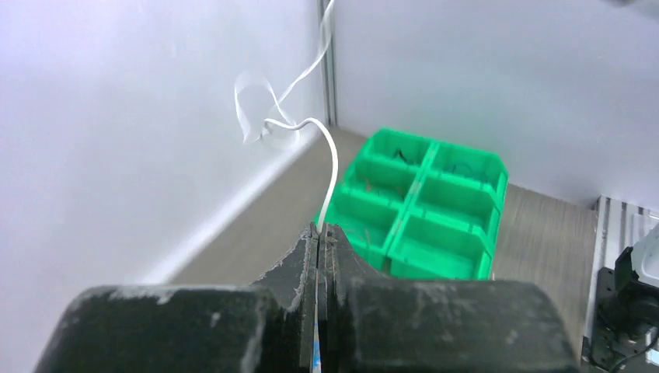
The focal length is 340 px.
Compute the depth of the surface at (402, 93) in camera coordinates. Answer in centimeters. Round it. 89
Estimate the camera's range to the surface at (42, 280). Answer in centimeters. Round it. 51
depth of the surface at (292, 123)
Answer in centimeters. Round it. 92
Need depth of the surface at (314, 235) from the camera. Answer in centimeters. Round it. 12
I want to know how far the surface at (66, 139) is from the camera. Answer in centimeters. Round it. 47
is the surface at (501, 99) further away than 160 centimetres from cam Nope
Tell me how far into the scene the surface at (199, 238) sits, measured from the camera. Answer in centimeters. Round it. 74
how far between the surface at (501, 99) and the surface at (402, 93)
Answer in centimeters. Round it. 24
